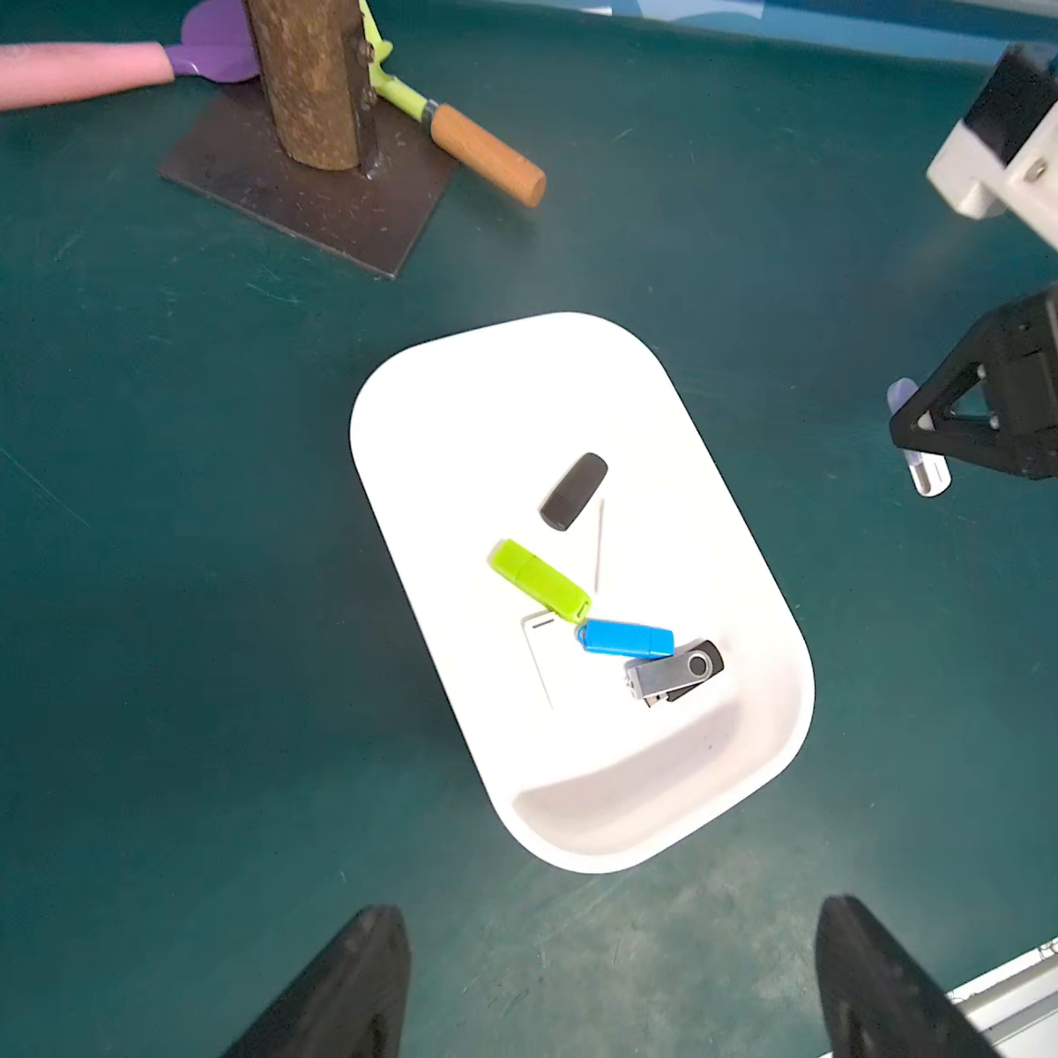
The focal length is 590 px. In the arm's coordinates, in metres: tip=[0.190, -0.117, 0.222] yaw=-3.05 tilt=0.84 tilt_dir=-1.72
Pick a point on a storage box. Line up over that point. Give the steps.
Storage box: at (365, 439)
Going straight down, the gripper lands at: (521, 822)
Error right in the picture: about -0.075 m
Error up in the picture: about 0.145 m
Picture right, in the arm's axes = (cos(yaw), sin(yaw)) = (cos(-3.05), sin(-3.05)) = (-0.996, -0.091)
Picture up, in the arm's axes = (-sin(yaw), cos(yaw)) = (0.091, -0.996)
Move = error right * picture right + error up * picture up = -0.075 * (-0.996, -0.091) + 0.145 * (0.091, -0.996) = (0.088, -0.138) m
Target = tip + move = (0.190, -0.117) + (0.088, -0.138) = (0.278, -0.255) m
Distance to move = sqrt(0.088^2 + (-0.138)^2) = 0.164 m
Lined up already (within 0.02 m)? 0.164 >= 0.02, so no
